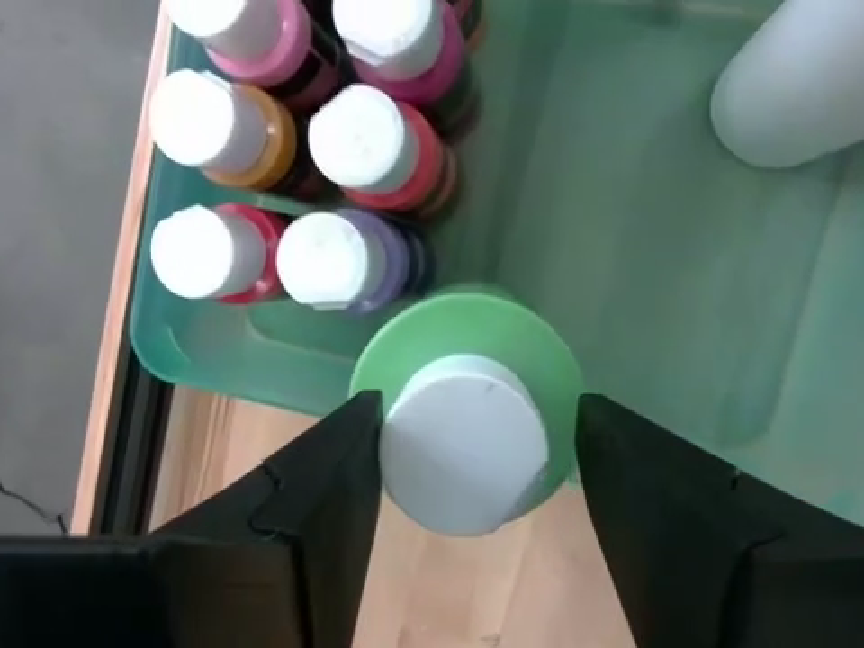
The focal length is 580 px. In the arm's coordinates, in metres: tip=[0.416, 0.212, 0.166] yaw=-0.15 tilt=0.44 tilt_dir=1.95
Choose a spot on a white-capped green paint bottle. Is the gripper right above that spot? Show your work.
White-capped green paint bottle: at (467, 377)
Spot straight below the gripper: (483, 430)
Error right in the image ≈ 0.000 m
Error up in the image ≈ 0.011 m
Image right, in the arm's axes = (cos(yaw), sin(yaw)) = (cos(-0.15), sin(-0.15)) = (0.989, -0.149)
Image up, in the arm's axes = (-sin(yaw), cos(yaw)) = (0.149, 0.989)
Move = error right × image right + error up × image up = 0.000 × (0.989, -0.149) + 0.011 × (0.149, 0.989) = (0.002, 0.011) m
Goal = tip + move = (0.416, 0.212) + (0.002, 0.011) = (0.418, 0.223) m
Distance to move = √(0.002² + 0.011²) = 0.011 m
Lined up (within 0.02 m)? 0.011 < 0.02, so yes
